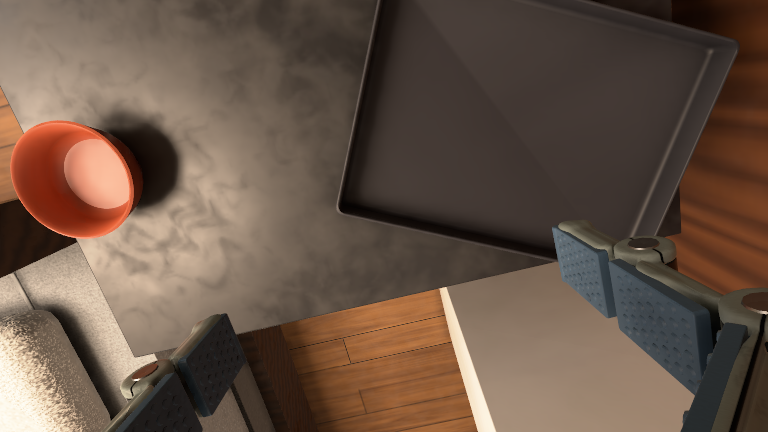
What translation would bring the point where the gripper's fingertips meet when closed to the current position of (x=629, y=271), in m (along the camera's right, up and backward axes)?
(0.065, 0.018, 0.057)

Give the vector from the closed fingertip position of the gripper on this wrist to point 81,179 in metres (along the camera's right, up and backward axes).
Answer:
(-0.292, 0.068, -0.213)

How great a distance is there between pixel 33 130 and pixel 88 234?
0.10 metres

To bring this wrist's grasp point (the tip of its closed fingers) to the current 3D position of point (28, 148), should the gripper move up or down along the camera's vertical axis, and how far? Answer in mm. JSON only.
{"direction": "up", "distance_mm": 92}

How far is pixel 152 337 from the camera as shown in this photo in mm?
436

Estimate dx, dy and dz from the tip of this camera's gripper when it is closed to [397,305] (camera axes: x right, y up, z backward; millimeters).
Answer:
(51, -325, -1430)

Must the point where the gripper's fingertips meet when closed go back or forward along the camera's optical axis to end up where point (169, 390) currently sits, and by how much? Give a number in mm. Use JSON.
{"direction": "back", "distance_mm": 42}

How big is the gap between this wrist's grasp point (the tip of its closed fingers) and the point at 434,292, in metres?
1.45

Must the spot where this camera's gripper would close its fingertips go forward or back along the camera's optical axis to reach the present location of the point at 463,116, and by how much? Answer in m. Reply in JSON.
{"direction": "forward", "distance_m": 0.202}

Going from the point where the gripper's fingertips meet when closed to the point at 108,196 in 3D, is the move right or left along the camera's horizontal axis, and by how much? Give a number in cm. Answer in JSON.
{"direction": "left", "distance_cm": 26.9}

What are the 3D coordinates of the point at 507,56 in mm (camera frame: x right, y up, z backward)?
(110, 142, -354)

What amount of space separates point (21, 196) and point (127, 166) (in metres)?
0.10

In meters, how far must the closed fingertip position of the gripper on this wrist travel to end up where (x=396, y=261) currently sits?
0.25

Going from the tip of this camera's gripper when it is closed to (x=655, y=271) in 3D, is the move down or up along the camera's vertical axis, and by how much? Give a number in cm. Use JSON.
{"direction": "up", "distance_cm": 1.9}

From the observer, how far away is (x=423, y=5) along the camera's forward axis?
1.124ft

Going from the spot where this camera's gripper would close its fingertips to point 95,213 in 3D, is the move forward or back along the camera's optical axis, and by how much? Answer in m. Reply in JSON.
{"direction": "forward", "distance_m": 0.217}

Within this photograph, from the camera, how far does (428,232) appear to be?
1.220 ft

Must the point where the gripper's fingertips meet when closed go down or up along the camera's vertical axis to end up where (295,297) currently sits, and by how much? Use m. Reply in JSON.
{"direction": "down", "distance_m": 0.053}

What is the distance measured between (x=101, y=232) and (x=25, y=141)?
0.09 meters

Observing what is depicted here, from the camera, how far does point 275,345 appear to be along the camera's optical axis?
1473 mm
